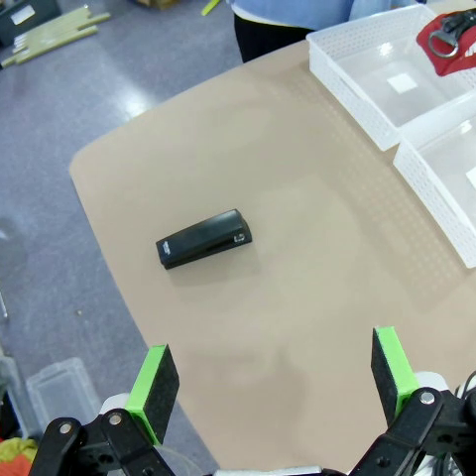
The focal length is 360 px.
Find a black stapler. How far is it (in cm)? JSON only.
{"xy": [225, 232], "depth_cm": 42.6}
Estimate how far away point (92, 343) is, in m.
1.331
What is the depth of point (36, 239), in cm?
148.5
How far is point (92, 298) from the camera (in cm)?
138.8
